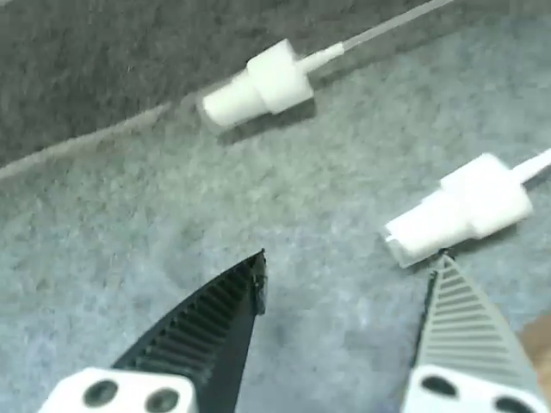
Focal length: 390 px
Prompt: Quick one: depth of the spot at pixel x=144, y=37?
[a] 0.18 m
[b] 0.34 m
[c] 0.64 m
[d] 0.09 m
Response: a

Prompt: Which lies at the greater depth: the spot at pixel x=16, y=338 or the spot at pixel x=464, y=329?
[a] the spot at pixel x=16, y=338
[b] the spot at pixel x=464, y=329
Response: a

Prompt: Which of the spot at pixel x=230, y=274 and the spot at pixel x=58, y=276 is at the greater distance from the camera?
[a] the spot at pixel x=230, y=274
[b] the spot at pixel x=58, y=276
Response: b

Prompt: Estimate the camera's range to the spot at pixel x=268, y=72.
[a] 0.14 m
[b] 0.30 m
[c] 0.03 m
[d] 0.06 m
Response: a

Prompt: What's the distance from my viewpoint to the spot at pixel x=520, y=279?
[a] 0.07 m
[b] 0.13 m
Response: b

